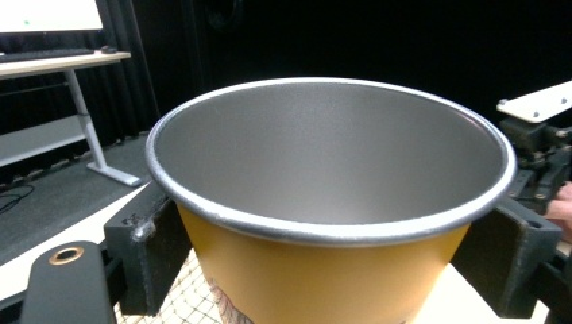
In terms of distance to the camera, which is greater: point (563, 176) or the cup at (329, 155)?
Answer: point (563, 176)
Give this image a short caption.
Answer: Yellow cup held in a robot gripper
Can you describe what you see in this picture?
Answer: A yellow-orange container with a grey inside and a silver rim is between two black gripper fingers, with a desk and dark curtains in the background.
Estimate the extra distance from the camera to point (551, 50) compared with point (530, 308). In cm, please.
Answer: 68.8 centimetres
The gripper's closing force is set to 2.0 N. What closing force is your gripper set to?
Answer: The gripper's closing force is set to 2.0 N.
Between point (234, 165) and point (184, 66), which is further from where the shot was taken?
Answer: point (184, 66)
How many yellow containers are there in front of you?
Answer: There is one yellow container.
